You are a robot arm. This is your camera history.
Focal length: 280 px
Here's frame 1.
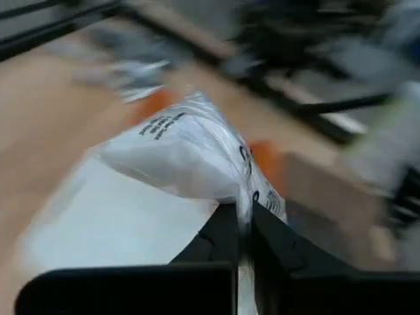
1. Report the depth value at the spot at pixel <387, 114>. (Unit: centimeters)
56.1
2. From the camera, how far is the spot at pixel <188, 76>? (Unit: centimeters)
61.5
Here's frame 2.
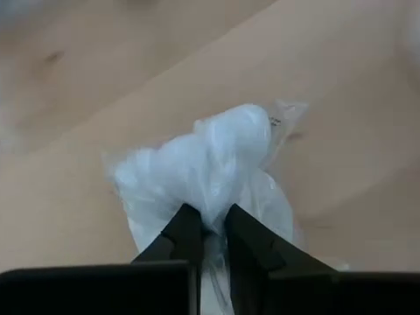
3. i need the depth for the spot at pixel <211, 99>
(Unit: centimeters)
13.0
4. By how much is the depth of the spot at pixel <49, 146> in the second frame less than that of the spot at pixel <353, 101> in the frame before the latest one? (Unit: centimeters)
52.2
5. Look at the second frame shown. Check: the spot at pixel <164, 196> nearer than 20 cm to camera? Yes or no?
Yes.
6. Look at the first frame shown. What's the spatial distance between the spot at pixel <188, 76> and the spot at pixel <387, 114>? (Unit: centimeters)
41.6
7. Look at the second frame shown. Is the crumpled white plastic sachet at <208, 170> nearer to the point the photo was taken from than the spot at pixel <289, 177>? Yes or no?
Yes.
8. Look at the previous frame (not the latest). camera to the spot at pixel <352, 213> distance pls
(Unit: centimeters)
47.2
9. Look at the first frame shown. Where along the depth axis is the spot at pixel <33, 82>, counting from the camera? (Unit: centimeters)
41.6
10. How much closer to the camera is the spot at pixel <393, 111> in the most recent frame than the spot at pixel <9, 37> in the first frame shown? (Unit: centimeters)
30.4
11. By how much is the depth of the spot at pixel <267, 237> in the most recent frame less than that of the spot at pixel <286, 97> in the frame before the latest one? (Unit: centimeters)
62.1
